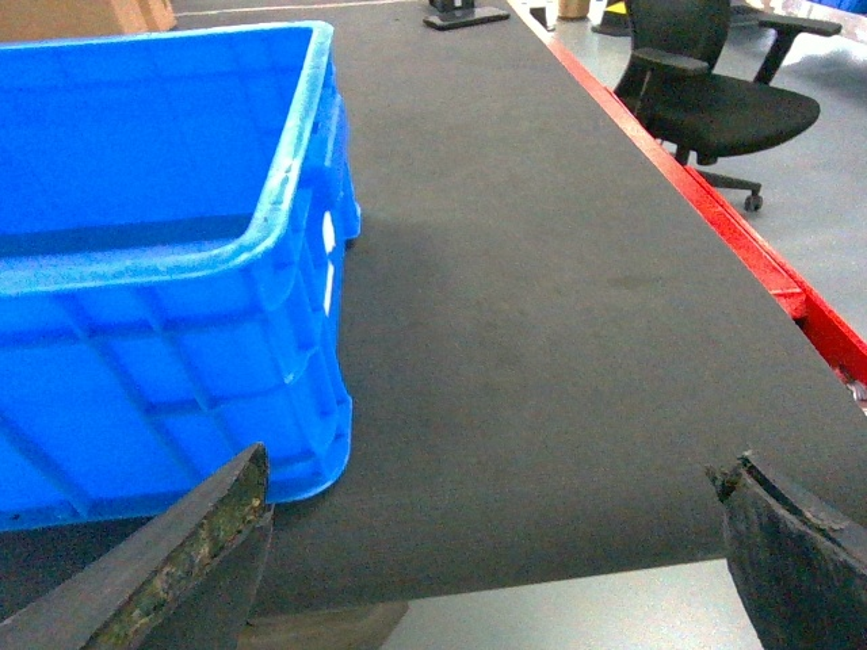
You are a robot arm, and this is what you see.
Prompt: From this vantage point, how far off is the box at (163, 313)? I need it in centimetres. No need to be exact.
Response: 20 centimetres

Prompt: Work out how far left or right the box at (163, 313) is from the claw. I need it in centimetres. No need to be exact.
Response: left by 12 centimetres

